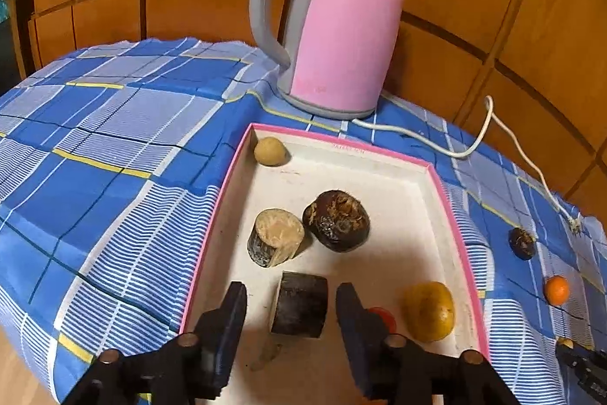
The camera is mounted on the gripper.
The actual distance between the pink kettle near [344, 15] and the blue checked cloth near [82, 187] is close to 32 cm.
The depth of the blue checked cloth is 20 cm.
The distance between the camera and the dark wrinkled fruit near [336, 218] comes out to 19 cm.
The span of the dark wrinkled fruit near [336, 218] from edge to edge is 5 cm.
